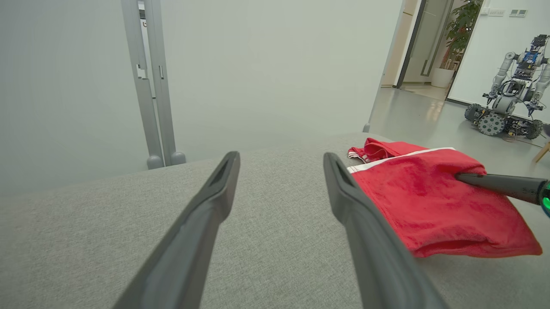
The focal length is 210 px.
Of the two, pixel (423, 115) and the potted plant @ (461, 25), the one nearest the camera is pixel (423, 115).
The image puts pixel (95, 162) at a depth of 0.6 m.
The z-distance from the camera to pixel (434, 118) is 2.8 m.
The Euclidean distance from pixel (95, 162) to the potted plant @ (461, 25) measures 5.1 m.
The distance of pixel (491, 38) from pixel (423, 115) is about 1.6 m.
